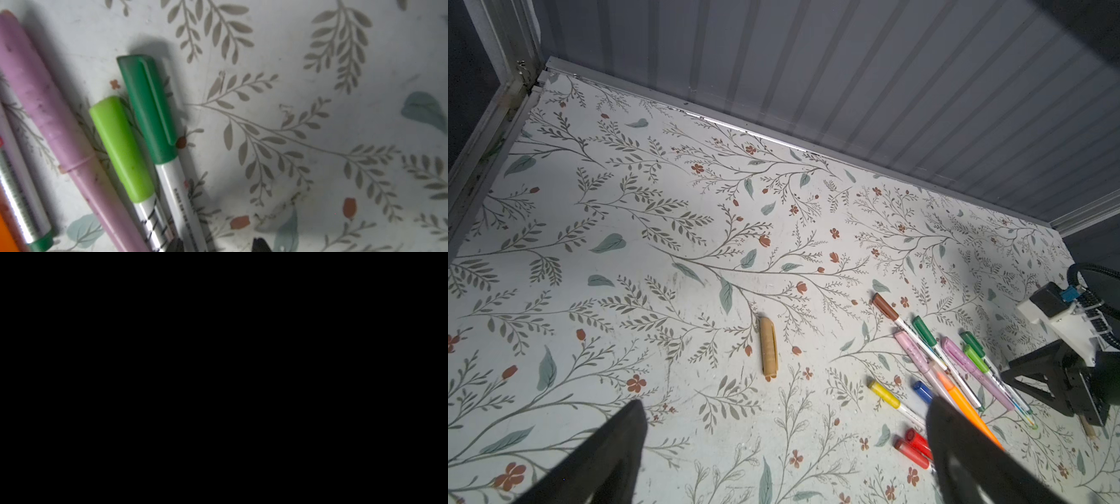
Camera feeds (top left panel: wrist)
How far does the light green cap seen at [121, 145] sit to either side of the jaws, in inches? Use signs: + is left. 1.5
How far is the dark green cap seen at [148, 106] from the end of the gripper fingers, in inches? 2.5
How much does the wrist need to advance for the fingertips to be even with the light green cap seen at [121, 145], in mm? 14
